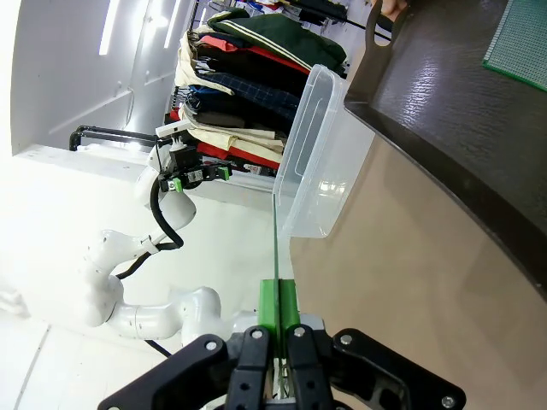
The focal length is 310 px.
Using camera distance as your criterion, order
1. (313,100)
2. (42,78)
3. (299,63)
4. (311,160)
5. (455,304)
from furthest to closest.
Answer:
(42,78)
(299,63)
(313,100)
(311,160)
(455,304)

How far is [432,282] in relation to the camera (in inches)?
11.82

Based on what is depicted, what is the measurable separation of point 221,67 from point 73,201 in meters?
1.28

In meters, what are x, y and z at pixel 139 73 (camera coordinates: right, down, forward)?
(-1.892, -1.953, 3.757)

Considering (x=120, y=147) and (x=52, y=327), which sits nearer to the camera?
(x=120, y=147)

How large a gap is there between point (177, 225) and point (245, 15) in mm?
1275

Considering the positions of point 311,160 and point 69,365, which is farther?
point 69,365

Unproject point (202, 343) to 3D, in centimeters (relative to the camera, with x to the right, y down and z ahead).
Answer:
(-2.5, 4.6, 10.0)

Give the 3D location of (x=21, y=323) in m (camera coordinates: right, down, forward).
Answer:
(-2.628, 1.156, 2.273)

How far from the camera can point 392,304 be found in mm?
360

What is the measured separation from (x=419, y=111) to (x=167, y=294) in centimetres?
226.4

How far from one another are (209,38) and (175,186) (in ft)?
3.90

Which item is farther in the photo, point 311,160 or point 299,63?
point 299,63

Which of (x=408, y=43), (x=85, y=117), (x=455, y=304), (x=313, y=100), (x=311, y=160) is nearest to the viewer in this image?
(x=455, y=304)

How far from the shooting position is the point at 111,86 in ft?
9.79

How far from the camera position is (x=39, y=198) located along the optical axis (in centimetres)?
171.2

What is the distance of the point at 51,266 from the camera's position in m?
2.02

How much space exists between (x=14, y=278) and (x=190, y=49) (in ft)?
8.32

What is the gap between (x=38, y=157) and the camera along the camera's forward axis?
5.349ft

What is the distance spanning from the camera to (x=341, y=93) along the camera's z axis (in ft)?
1.42

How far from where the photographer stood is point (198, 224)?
6.284 ft

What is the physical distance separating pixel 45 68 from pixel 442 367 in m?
2.59

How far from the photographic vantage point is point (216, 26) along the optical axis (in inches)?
56.02
